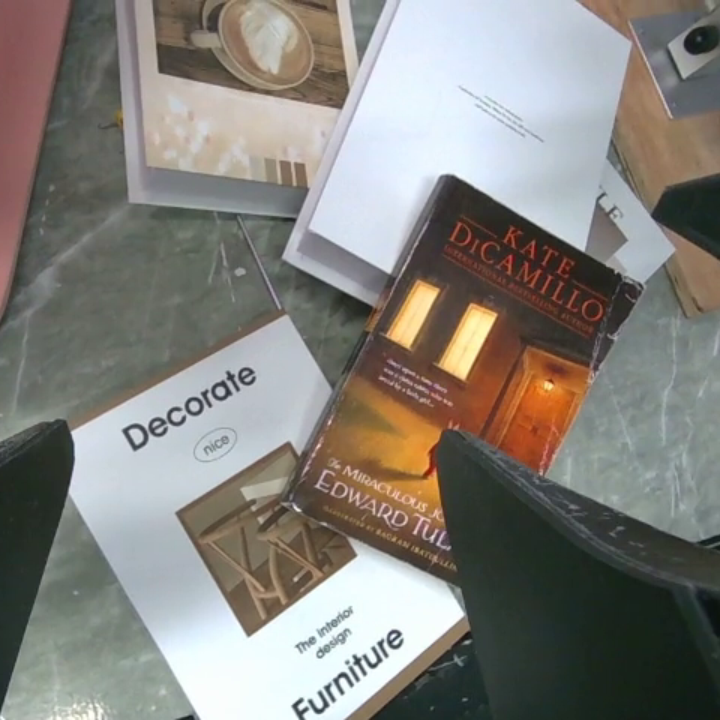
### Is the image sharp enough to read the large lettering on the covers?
Yes, the large lettering on the covers is clear enough to read.

### Estimate the left/right move needed to align the gripper with the coffee-photo book at 243,90.
left by 17 mm

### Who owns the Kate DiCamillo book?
I can't tell who owns it from the photo.

### Is the glossy orange-brown paperback at 470,375 on the left or right of the gripper as seen in the photo?
right

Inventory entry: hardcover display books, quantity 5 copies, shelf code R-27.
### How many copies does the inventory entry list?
The entry lists 5 copies.

### How far am I from the plain white book at 483,135, measured at the fingertips?
328 mm

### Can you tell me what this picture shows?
Several books lie overlapping on a grey-green marbled surface, with dark gripper fingers reaching in from the edges.

